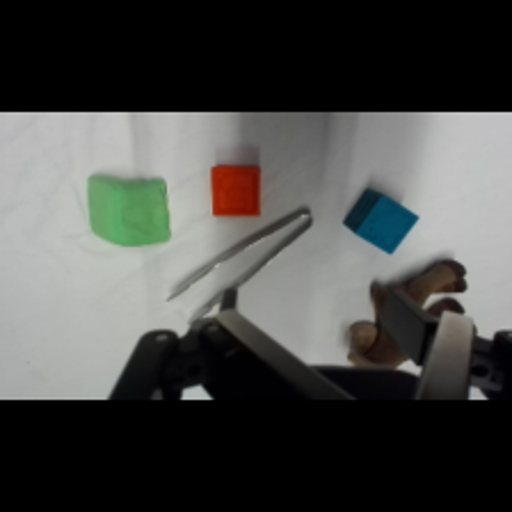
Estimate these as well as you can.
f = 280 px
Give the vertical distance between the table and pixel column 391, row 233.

47 millimeters

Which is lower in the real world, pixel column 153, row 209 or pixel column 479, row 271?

Pixel column 479, row 271

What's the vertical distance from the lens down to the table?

376 millimeters

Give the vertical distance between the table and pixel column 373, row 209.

44 millimeters

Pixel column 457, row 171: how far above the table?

0 millimeters

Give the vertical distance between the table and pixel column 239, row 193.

48 millimeters

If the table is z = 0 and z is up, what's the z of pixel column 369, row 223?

46 millimeters

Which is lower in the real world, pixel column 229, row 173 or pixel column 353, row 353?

Pixel column 353, row 353

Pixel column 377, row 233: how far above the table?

46 millimeters

